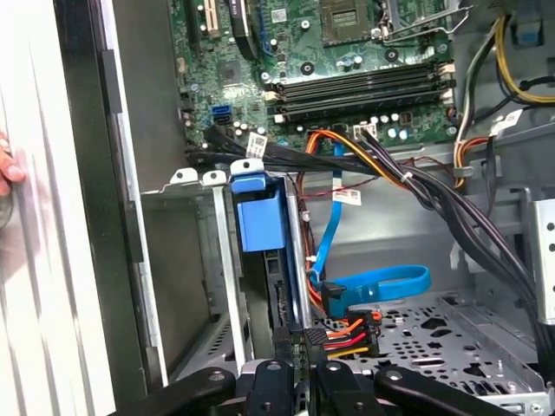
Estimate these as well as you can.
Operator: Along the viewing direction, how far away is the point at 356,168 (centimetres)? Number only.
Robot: 26.1
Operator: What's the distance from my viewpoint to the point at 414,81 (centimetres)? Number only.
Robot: 29.6
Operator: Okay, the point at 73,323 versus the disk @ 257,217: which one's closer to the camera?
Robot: disk @ 257,217
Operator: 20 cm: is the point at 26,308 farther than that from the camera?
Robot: yes
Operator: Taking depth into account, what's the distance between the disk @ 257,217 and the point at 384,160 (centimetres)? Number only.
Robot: 12.6
